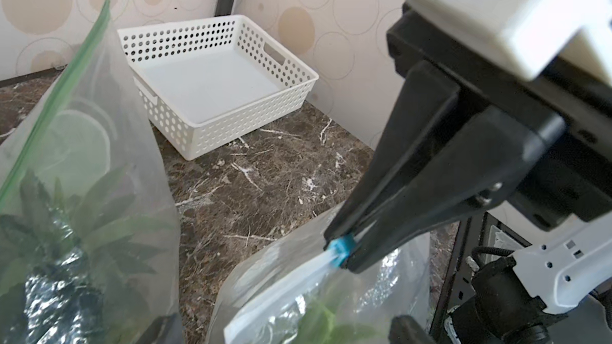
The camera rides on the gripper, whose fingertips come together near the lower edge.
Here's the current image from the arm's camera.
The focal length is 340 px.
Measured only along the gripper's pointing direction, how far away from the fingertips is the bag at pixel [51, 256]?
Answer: 0.05 m.
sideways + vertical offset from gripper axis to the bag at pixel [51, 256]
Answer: 0.10 m left, 0.02 m down.
